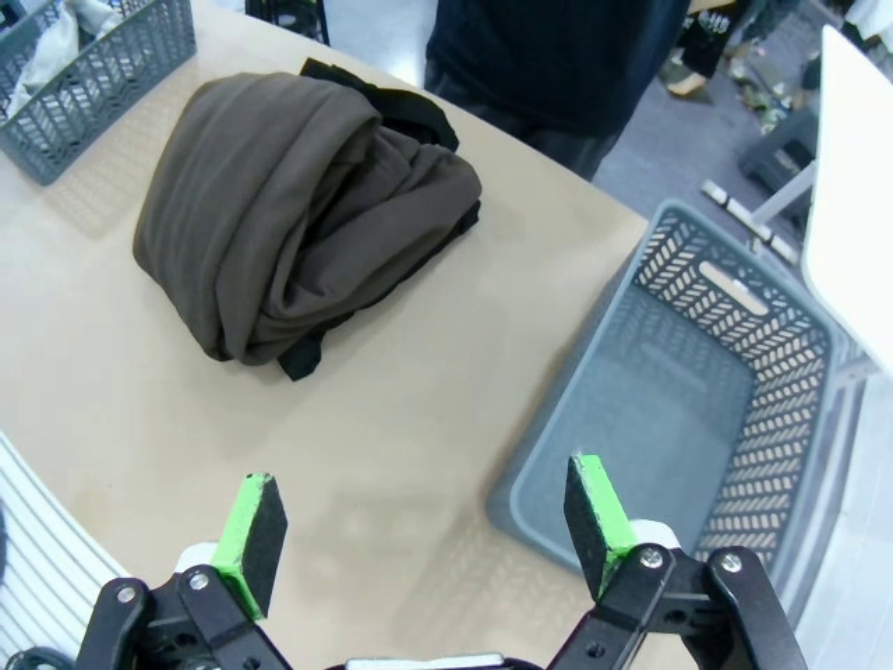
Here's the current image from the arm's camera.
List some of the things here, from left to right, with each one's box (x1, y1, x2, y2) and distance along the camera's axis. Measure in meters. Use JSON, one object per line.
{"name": "gray plastic basket", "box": [0, 0, 195, 184], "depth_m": 0.459}
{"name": "dark brown folded cloth", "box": [134, 74, 481, 364], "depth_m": 0.311}
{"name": "gray plastic basket", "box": [487, 202, 834, 588], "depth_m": 0.481}

